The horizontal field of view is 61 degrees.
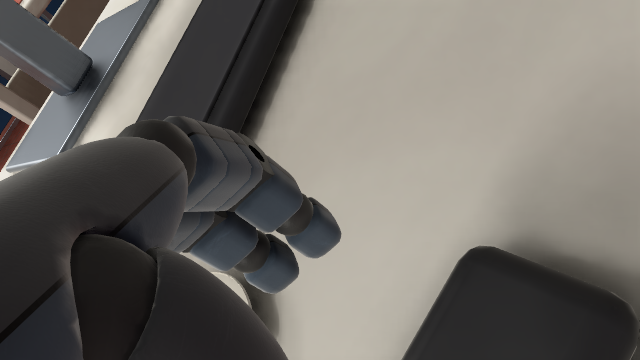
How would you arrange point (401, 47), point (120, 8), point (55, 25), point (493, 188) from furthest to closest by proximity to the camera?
point (55, 25), point (120, 8), point (401, 47), point (493, 188)

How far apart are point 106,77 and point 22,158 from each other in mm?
166

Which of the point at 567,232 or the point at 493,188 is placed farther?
the point at 493,188

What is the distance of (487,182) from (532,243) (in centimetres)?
4.1

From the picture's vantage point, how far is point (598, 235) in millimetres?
212

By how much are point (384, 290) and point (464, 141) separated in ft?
0.284

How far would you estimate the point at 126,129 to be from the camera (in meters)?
0.115

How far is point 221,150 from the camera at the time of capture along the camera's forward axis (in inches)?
5.17

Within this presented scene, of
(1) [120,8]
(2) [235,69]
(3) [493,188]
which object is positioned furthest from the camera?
(1) [120,8]

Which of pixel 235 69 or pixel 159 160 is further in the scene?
pixel 235 69

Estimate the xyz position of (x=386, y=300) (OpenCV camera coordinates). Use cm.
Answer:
(3.1, 5.7, 25.9)

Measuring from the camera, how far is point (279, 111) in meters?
0.408

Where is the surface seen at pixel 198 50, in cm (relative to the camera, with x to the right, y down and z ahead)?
(-10.8, -11.5, 48.5)

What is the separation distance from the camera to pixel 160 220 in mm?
91

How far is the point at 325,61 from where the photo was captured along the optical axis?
1.328 feet

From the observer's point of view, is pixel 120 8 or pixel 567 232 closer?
pixel 567 232

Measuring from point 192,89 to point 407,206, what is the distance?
24.1cm

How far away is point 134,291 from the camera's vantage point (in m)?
0.069

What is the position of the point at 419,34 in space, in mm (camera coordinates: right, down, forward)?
(64, -93, 351)

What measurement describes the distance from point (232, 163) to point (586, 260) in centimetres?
15.1

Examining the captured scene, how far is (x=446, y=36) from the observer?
1.092ft

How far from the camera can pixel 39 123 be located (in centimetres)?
77.1

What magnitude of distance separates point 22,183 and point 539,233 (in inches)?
8.02
